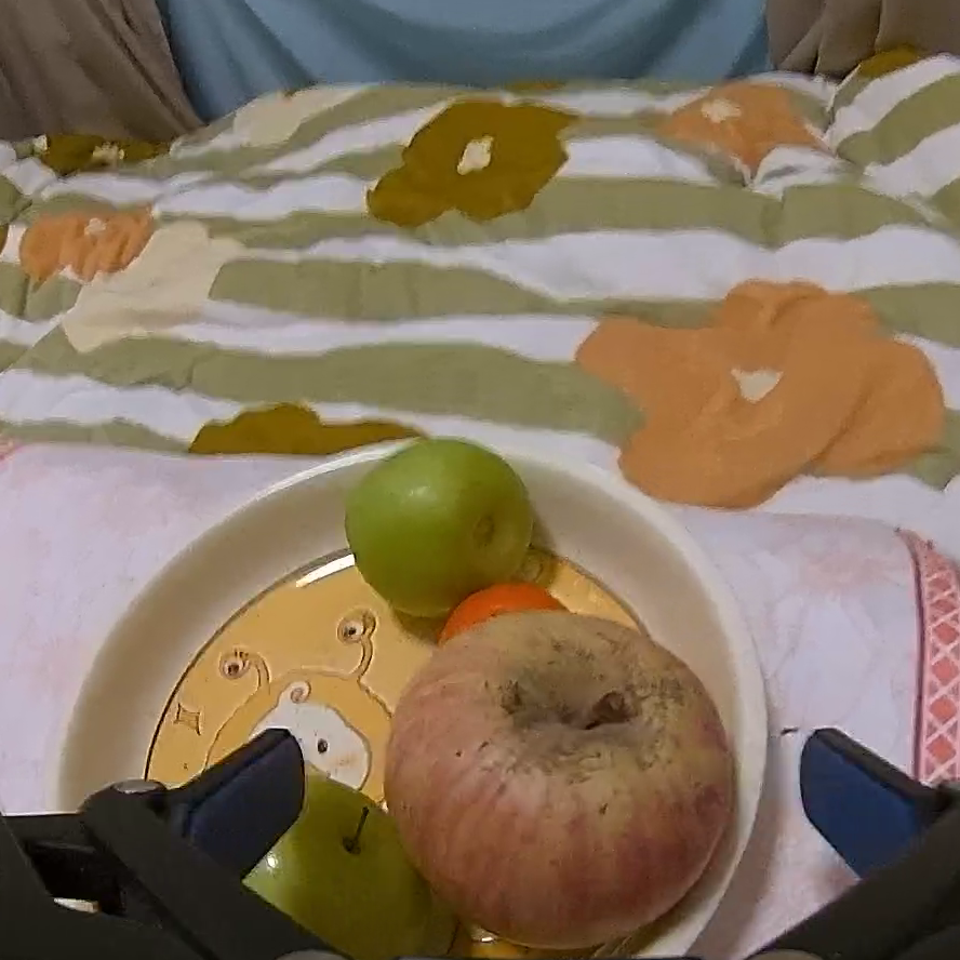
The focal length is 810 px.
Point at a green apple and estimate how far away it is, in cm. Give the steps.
Location: (440, 523)
Edge pixels: (359, 568), (519, 478)
Span in the image = sqrt((519 - 359)**2 + (568 - 478)**2) = 184 px
Real span ~ 5.4 cm
Distance = focal length * real span / span in the image = 810 * 5.4 / 184 = 23.8 cm
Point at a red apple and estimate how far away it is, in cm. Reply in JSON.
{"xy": [561, 762], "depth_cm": 13.1}
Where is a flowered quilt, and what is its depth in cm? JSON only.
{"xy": [879, 294], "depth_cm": 60.1}
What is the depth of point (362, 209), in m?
0.860
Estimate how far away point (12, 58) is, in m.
1.181
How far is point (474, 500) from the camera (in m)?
0.222
